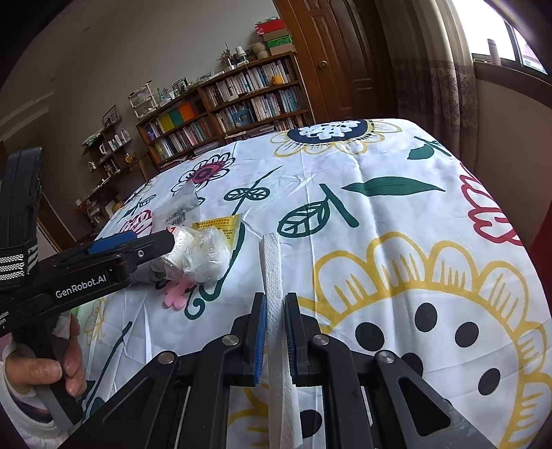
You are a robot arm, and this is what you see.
**Question:** For the surface at (391, 327) and the surface at (423, 357), whose distance to the camera is larger?
**Answer:** surface at (391, 327)

**Question:** How far does the camera sit from the surface at (374, 225) (cm)? Number only.
**Answer:** 16.6

**Question:** Which of the folded white paper towel strip located at (273, 273) and the surface at (401, 84) is at the front, depth-wise?
**Answer:** folded white paper towel strip located at (273, 273)

